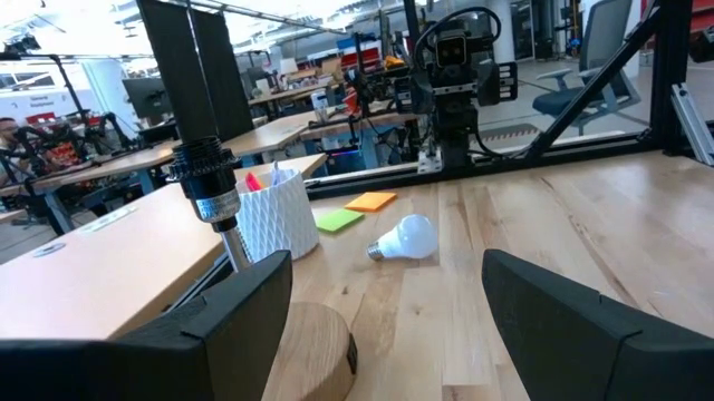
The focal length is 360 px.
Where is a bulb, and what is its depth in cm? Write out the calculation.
Pixel: (409, 241)
Endpoints: (380, 238), (437, 235)
Size in pixels = sqrt((437 - 380)**2 + (238 - 235)**2) = 57 px
True size ~ 7.5 cm
Distance from the camera = focal length * true size / size in pixels = 360 * 7.5 / 57 = 47.4 cm
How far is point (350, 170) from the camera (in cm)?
262.4
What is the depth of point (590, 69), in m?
2.52
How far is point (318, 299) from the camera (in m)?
0.44
